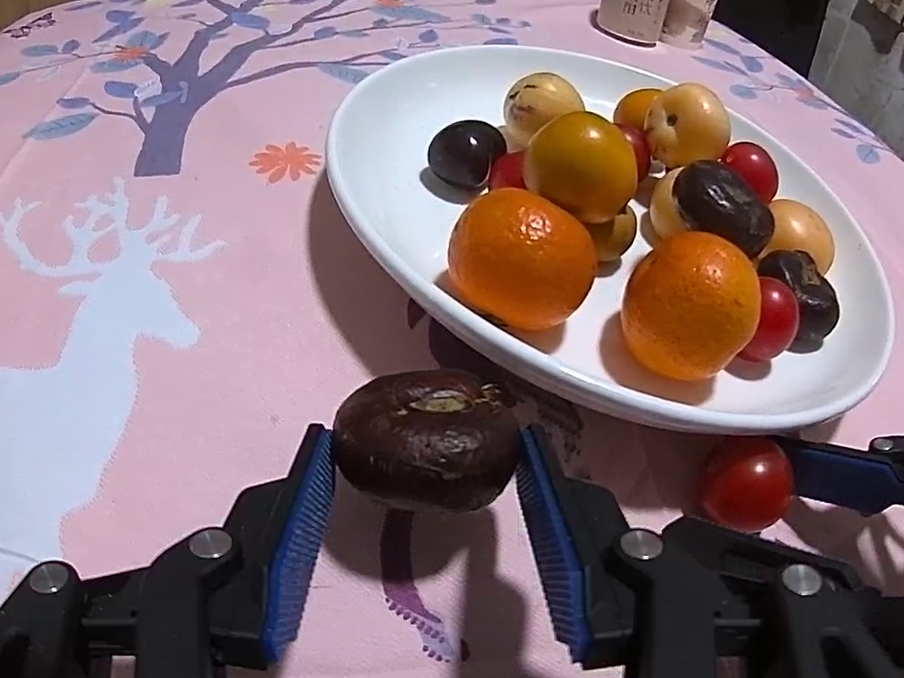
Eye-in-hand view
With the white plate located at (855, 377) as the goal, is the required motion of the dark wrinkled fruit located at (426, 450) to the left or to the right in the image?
right
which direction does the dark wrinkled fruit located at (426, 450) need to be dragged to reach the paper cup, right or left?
right
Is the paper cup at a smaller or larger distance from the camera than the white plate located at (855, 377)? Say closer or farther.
farther
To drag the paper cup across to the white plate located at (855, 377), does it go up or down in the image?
down
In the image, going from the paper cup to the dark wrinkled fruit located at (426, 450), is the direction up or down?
down
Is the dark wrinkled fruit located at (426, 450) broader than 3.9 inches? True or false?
false
